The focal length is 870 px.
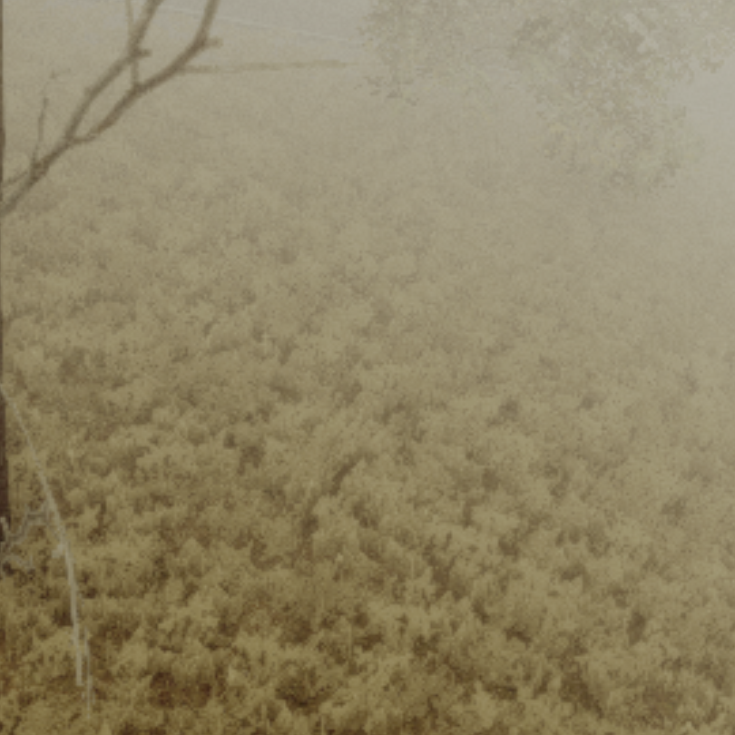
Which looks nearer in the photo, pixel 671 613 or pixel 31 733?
pixel 31 733

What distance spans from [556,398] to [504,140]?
9.65m

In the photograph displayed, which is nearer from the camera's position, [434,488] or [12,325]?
[434,488]

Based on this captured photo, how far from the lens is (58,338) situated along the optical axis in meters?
11.0

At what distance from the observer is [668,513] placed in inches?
428

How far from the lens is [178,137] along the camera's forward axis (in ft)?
50.8

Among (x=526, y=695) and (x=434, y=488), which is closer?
(x=526, y=695)

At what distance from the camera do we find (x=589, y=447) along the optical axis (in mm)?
11431

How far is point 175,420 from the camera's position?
33.8 feet

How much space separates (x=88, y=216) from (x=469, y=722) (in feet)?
29.5

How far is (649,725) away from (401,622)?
254cm

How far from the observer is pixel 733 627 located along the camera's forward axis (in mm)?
9502

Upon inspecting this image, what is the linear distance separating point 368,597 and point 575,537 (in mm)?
2814

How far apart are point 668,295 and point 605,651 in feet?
28.1

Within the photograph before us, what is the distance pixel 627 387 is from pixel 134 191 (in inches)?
322

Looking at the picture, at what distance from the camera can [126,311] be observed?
11937 millimetres

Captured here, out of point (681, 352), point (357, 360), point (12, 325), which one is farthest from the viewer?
point (681, 352)

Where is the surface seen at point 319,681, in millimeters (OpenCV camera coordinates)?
(-325, 2639, 7894)

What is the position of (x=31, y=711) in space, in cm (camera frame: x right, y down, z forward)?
(-235, 247, 718)

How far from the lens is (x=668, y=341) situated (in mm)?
13298

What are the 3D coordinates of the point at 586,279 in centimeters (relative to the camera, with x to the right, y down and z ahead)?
(397, -160, 1514)

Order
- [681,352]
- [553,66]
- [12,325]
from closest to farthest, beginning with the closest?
[12,325]
[681,352]
[553,66]

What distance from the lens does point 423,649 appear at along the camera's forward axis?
342 inches
